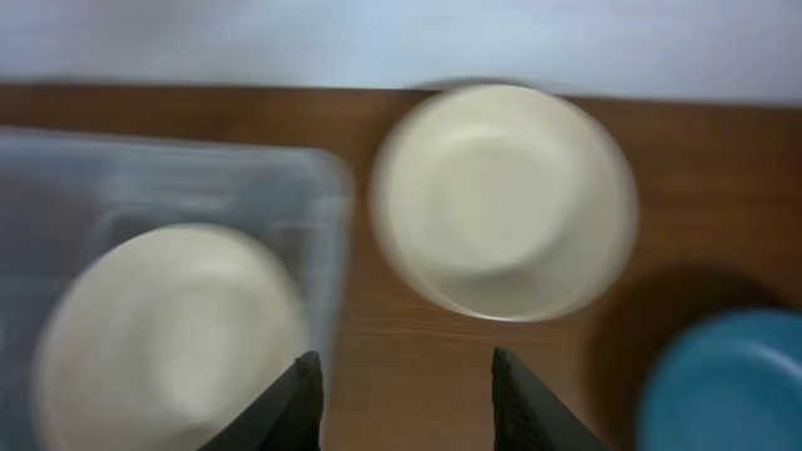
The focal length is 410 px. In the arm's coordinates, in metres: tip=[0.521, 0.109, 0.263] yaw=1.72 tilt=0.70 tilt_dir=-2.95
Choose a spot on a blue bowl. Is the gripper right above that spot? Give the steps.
Blue bowl: at (722, 395)
Going straight down, the gripper lands at: (408, 345)
Offset right in the picture ~ 0.258 m
Offset up in the picture ~ -0.036 m
Picture right, in the arm's axes = (cos(yaw), sin(yaw)) = (cos(1.72), sin(1.72)) = (-0.149, 0.989)
Picture up, in the arm's axes = (-sin(yaw), cos(yaw)) = (-0.989, -0.149)
Move = offset right * picture right + offset up * picture up = 0.258 * (-0.149, 0.989) + (-0.036) * (-0.989, -0.149) = (-0.003, 0.261) m
New position = tip + move = (0.521, 0.109) + (-0.003, 0.261) = (0.518, 0.370) m
Length of the move = sqrt((-0.003)**2 + 0.261**2) = 0.261 m
Lined up (within 0.02 m)? 0.261 >= 0.02, so no
